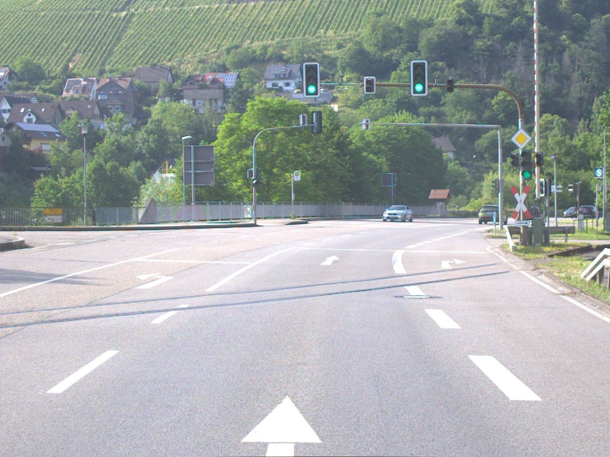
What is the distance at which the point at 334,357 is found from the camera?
13214 mm

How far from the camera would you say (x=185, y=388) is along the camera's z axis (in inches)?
431

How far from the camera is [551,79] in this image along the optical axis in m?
50.6

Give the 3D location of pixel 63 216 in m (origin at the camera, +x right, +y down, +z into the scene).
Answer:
(-11.46, -0.55, 62.09)

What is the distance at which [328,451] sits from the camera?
27.3ft

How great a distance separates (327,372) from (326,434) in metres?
3.23

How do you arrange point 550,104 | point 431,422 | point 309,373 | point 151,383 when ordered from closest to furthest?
1. point 431,422
2. point 151,383
3. point 309,373
4. point 550,104

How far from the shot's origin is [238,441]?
8.59 meters

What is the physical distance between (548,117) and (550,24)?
143 inches

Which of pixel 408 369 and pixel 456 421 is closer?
pixel 456 421

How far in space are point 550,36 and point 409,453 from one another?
145 ft

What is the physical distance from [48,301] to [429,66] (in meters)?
30.8

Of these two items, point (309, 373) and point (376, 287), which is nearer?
point (309, 373)

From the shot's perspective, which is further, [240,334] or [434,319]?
[434,319]

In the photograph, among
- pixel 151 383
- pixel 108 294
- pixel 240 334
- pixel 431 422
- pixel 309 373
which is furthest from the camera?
pixel 108 294

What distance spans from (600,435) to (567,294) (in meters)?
15.3

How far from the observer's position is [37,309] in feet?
61.4

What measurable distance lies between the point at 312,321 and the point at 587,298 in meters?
7.49

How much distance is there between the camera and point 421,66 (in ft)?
161

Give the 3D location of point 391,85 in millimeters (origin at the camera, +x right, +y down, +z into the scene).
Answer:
(3277, -5409, 49608)

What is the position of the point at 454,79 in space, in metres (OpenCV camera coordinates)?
(5.57, -5.53, 48.69)

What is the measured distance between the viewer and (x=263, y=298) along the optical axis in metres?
22.1

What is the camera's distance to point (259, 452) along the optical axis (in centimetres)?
823
